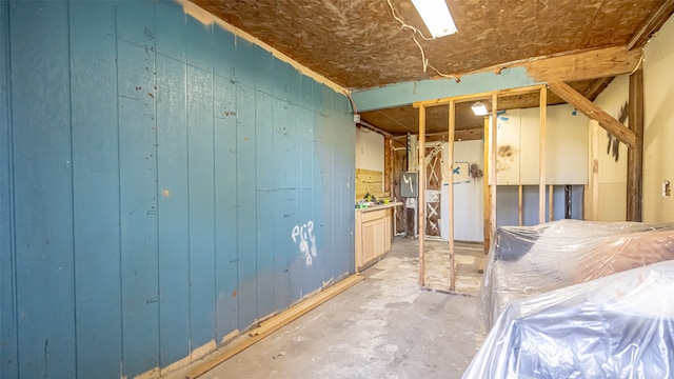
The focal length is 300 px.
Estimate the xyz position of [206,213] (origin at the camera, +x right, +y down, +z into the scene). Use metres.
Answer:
(-0.88, 0.16, 2.01)

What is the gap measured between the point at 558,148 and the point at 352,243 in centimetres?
309

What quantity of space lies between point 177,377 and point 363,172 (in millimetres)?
4110

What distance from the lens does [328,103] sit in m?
3.36

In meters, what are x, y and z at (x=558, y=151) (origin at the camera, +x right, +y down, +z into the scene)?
(3.01, -0.52, 4.01)

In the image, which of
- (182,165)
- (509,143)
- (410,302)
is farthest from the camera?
(509,143)

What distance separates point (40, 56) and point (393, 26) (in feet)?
6.75

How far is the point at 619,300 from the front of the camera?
832mm

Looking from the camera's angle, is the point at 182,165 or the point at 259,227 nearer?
the point at 182,165

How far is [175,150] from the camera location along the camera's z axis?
182cm

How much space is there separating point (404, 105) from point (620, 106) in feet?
6.84

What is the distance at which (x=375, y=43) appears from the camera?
249 cm

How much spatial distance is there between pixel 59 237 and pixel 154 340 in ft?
2.55

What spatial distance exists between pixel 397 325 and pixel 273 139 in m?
1.90

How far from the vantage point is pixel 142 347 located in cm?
165

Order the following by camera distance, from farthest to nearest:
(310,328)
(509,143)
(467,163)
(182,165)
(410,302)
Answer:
(467,163) → (509,143) → (410,302) → (310,328) → (182,165)

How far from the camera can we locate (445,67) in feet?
10.0

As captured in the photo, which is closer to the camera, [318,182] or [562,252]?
[562,252]

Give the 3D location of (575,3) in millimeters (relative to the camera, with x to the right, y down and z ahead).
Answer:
(1568, -1222, 1940)

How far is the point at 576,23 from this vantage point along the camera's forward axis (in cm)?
219

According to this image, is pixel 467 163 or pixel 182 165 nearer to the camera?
pixel 182 165

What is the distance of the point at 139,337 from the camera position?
5.36 feet

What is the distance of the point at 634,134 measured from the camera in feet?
7.91
